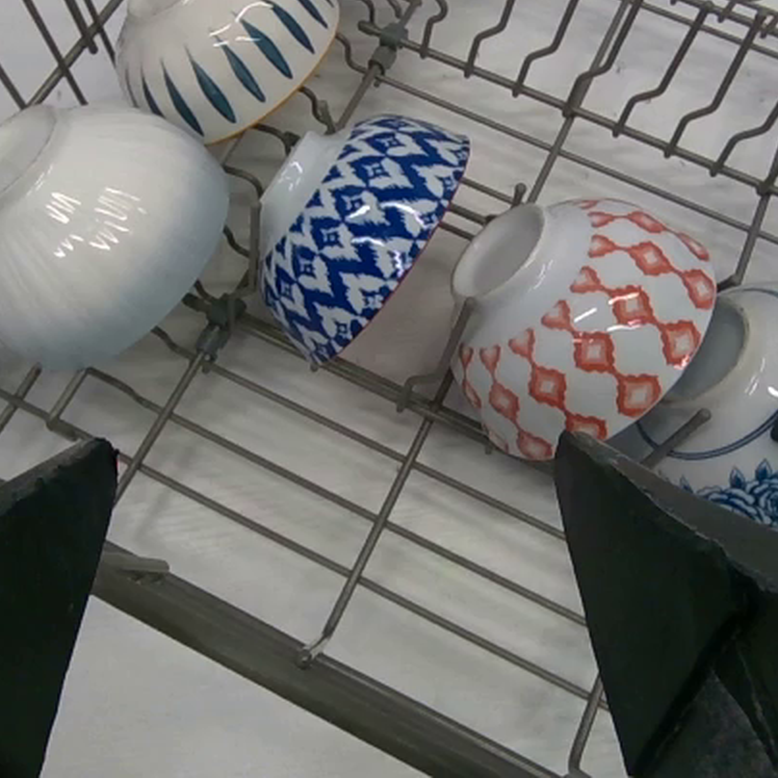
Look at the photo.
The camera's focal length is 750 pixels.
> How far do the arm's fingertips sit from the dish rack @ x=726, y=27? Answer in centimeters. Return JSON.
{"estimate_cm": 40.3}
